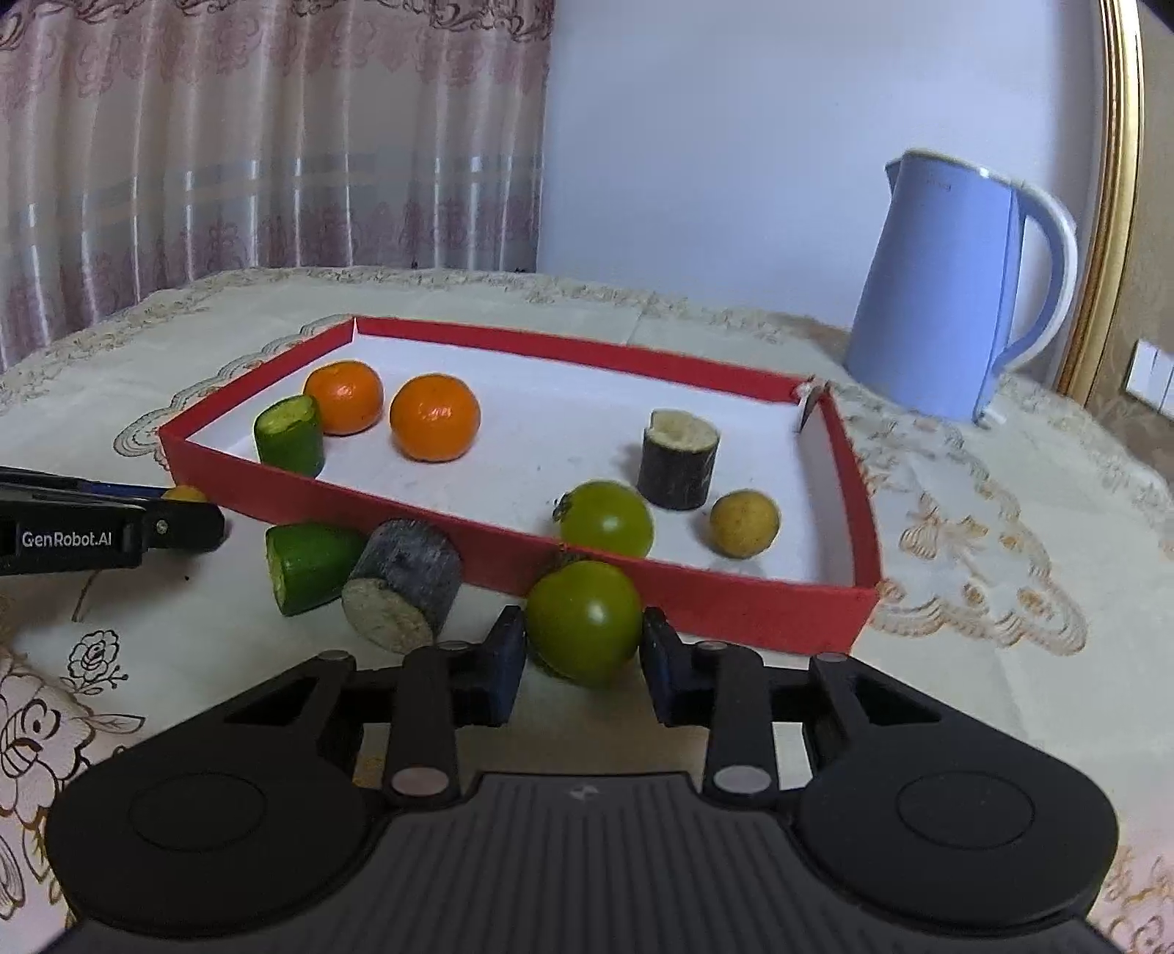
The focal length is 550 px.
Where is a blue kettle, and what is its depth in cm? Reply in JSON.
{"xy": [931, 343], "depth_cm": 39.0}
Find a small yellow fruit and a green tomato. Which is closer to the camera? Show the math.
Small yellow fruit: at (743, 521), depth ~ 21.3 cm
Green tomato: at (585, 614), depth ~ 13.1 cm
Depths: 13.1 < 21.3
Closer to the camera: green tomato
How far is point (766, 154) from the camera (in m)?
0.928
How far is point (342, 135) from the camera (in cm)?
82.4
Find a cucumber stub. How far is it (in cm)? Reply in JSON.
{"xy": [287, 432], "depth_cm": 22.0}
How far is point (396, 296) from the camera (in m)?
0.536
